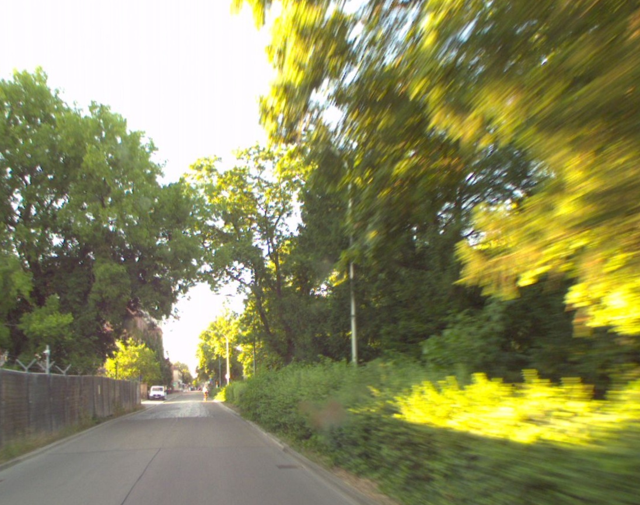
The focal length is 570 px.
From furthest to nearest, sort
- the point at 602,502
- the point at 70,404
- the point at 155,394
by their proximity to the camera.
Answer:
the point at 155,394 > the point at 70,404 > the point at 602,502

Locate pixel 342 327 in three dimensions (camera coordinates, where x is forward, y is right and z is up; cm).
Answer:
(1766, 58, -225)

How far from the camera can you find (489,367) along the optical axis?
446 inches

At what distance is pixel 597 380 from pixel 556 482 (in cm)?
562

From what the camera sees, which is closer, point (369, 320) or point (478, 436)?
point (478, 436)

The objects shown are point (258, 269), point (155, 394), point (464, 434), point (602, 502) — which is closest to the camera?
point (602, 502)

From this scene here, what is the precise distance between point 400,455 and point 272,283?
38379 millimetres

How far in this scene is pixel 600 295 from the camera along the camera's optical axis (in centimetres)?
685

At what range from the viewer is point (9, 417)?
1271cm

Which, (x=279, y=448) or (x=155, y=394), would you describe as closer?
(x=279, y=448)

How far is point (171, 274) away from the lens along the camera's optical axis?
24.1 meters

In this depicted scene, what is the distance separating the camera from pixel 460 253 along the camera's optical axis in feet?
20.1

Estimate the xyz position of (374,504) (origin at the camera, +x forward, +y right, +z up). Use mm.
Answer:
(6653, 661, -2956)

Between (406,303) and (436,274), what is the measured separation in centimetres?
262

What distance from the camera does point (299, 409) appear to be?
45.3 feet

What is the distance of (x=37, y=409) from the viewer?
1532cm

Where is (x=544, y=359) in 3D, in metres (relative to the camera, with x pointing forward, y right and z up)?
(10.32, 3.59, -1.83)

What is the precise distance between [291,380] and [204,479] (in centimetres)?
707

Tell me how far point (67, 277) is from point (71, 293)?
113cm

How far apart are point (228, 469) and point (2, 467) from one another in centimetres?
497

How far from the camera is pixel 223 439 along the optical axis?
16135mm

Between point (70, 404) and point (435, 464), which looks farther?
point (70, 404)

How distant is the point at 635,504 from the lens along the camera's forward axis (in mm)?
3680
